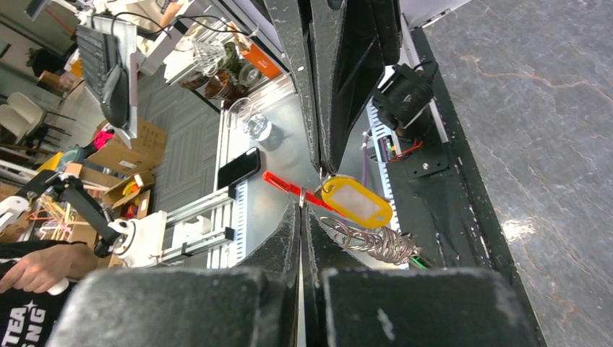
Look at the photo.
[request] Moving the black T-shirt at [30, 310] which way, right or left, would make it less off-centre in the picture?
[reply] Right
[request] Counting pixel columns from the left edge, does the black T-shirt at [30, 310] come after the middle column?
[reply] No
